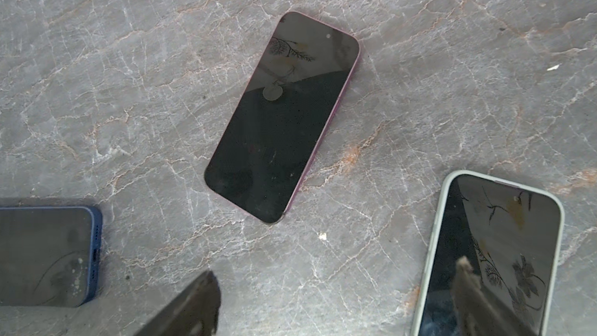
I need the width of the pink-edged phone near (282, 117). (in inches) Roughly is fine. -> About 3 in.
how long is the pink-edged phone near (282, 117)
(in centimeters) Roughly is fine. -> About 15 cm.
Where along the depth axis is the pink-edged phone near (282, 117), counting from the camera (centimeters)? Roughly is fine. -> About 20 cm.
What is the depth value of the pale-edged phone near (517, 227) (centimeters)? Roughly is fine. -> About 17 cm.
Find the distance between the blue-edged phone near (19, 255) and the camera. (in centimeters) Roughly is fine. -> About 21 cm.
